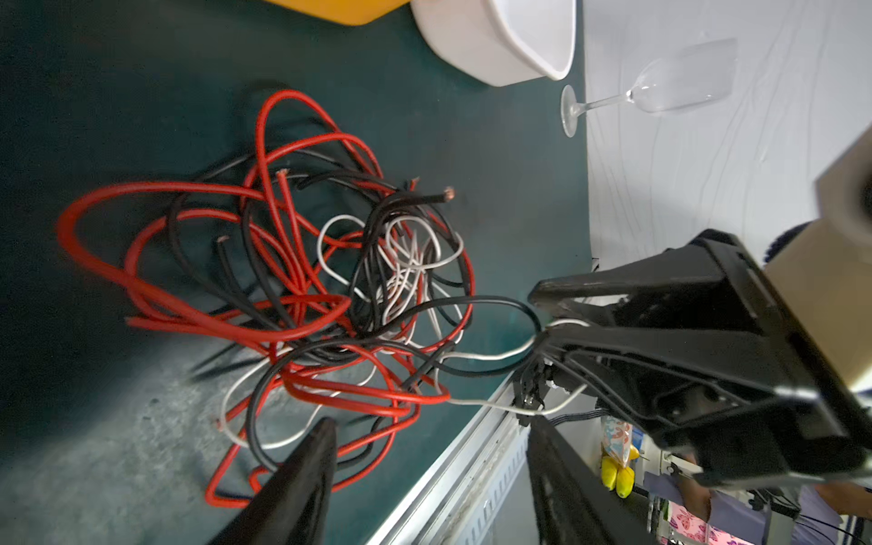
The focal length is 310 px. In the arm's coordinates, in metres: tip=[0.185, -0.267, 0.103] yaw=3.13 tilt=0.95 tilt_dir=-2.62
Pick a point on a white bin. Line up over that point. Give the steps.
White bin: pixel (507, 40)
Spot straight below the gripper: (312, 376)
Gap right in the picture ≈ 0.106 m
Gap up in the picture ≈ 0.173 m
Picture right, in the arm's axes = (cos(yaw), sin(yaw)) = (cos(3.13), sin(3.13)) = (-1.000, 0.012)
Picture up, in the arm's axes = (-sin(yaw), cos(yaw)) = (-0.012, -1.000)
Move = gap right × picture right + gap up × picture up = 0.106 × (-1.000, 0.012) + 0.173 × (-0.012, -1.000) = (-0.108, -0.172) m
New position = tip + move = (0.185, -0.267) + (-0.108, -0.172) = (0.077, -0.439) m
Distance to move = √((-0.108)² + (-0.172)²) = 0.203 m
Already lined up (within 0.02 m)? 0.203 ≥ 0.02, so no
